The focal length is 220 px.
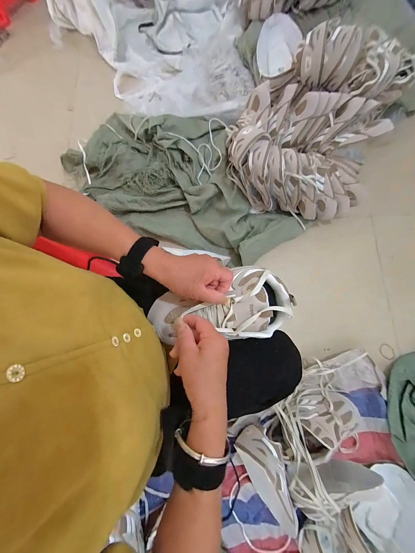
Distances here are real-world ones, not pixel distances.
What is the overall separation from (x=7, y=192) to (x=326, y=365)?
32.49 inches

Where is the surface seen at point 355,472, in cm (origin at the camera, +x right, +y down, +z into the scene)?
(37.3, 49.5, 56.2)

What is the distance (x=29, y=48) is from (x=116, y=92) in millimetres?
471

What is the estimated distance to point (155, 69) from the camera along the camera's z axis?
0.970 meters

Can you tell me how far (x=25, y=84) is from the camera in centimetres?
101.6

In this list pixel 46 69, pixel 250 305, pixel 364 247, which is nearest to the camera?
pixel 250 305

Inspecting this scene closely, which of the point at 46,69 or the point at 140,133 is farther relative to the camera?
the point at 46,69

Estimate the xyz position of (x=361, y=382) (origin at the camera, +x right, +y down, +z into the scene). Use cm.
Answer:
(47.5, 32.8, 68.7)

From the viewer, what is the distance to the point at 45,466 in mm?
146

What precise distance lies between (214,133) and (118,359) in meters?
0.930

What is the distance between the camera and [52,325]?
0.198 m

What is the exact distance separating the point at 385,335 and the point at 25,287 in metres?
0.954

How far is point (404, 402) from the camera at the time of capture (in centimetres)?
67.3

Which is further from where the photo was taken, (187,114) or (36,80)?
(36,80)

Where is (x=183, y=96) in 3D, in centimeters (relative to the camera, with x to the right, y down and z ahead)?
(-9.9, -73.4, 90.7)

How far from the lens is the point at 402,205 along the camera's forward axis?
3.546 ft

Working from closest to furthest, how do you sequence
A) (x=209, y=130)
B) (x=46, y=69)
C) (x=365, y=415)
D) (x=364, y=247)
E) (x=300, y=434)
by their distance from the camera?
(x=300, y=434) → (x=365, y=415) → (x=364, y=247) → (x=209, y=130) → (x=46, y=69)

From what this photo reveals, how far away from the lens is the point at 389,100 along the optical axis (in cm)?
72.6

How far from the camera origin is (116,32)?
998 mm

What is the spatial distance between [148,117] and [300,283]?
85.6cm

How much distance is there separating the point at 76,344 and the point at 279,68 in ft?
3.650

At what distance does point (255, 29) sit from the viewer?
876 mm

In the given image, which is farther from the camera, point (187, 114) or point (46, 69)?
point (46, 69)
